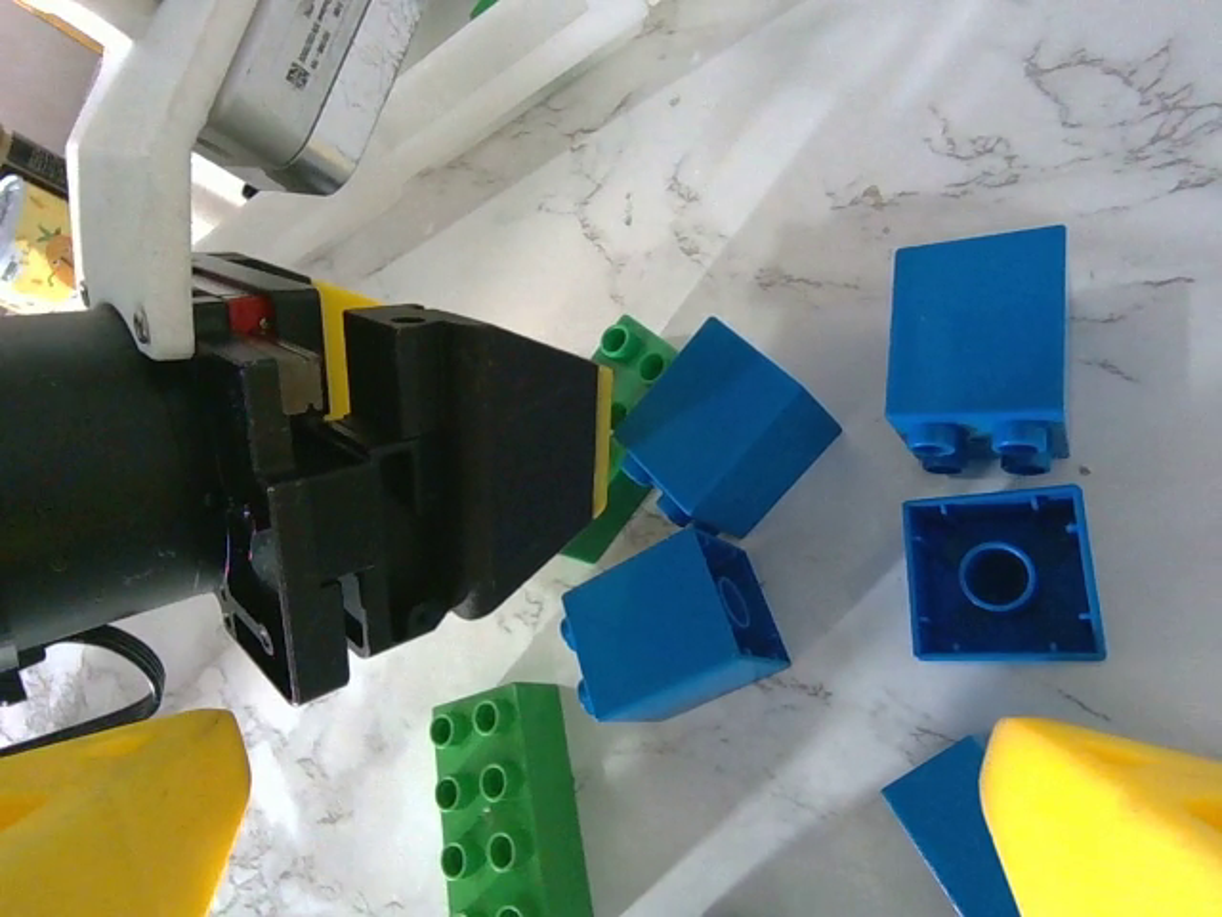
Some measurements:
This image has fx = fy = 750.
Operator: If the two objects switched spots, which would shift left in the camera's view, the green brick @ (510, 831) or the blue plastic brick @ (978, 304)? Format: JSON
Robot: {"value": "the blue plastic brick"}
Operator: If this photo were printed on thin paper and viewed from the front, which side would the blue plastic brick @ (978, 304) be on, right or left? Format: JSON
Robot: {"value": "right"}
